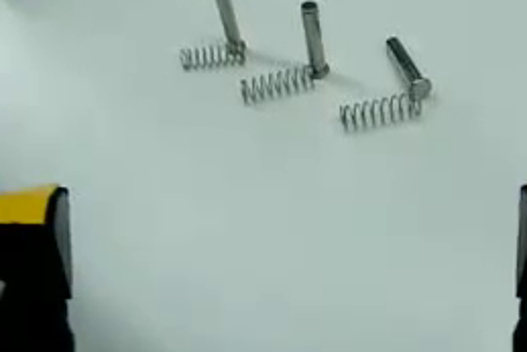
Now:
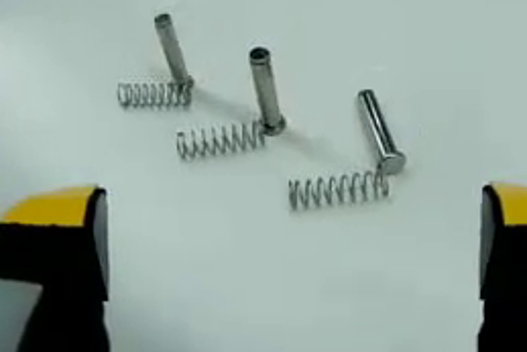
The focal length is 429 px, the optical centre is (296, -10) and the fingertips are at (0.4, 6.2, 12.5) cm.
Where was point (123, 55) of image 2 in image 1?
[176, 31]
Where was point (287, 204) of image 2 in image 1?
[338, 125]
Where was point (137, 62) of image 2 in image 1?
[191, 34]
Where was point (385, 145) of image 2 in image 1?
[413, 77]
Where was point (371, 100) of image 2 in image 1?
[397, 45]
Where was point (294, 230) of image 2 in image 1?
[341, 150]
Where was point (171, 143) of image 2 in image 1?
[235, 90]
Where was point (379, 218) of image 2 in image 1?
[414, 136]
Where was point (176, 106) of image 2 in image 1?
[232, 64]
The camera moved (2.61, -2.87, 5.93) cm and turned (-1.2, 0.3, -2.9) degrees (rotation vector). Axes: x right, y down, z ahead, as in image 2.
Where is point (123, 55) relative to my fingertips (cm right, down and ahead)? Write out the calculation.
Match in image 1: (176, 31)
Lens distortion: too large to triangulate
Depth by eye ≈ 32.2 cm
Right of the camera ≈ -13.9 cm
Down from the camera ≈ 5.3 cm
Offset = (right, down, depth) − fingertips = (-13.9, 5.3, 32.2) − (0.4, 6.2, 12.5) = (-14.3, -0.9, 19.7) cm
If I closed now, would that point be between the fingertips? no
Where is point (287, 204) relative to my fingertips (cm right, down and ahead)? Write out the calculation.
Match in image 1: (338, 125)
Lens distortion: too large to triangulate
Depth by eye ≈ 20.4 cm
Right of the camera ≈ -0.5 cm
Down from the camera ≈ 11.2 cm
Offset = (right, down, depth) − fingertips = (-0.5, 11.2, 20.4) − (0.4, 6.2, 12.5) = (-0.9, 5.0, 7.9) cm
If I closed now, would that point be between the fingertips? no
